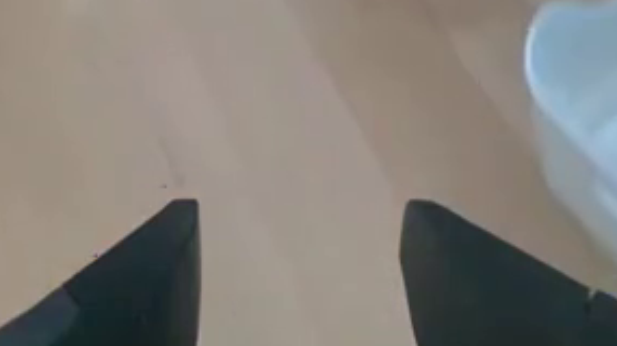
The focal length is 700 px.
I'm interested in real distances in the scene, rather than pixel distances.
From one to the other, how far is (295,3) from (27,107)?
13.3 cm

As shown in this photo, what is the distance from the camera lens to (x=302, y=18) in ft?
0.981

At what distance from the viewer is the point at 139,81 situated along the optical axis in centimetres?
30.5

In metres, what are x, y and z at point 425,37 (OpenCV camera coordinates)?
(0.046, -0.055, 0.285)

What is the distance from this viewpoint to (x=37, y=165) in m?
0.301

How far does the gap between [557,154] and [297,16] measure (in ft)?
0.411

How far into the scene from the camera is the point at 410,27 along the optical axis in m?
0.288

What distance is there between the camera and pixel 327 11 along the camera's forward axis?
29.8cm

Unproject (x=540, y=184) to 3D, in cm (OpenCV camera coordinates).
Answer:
(8.1, 0.4, 25.9)

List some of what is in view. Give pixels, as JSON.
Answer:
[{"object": "white bin", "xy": [583, 109]}]

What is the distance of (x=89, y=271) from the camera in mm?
76

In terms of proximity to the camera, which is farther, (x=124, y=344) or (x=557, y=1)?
(x=557, y=1)

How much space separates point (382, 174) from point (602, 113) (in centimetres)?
7.8

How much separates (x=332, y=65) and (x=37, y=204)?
0.458 feet

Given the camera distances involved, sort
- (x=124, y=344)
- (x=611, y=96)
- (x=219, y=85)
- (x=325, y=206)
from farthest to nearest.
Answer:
(x=219, y=85), (x=325, y=206), (x=611, y=96), (x=124, y=344)

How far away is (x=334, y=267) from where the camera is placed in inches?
10.35

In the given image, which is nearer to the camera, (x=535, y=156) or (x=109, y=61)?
(x=535, y=156)

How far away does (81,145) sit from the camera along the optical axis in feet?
0.984
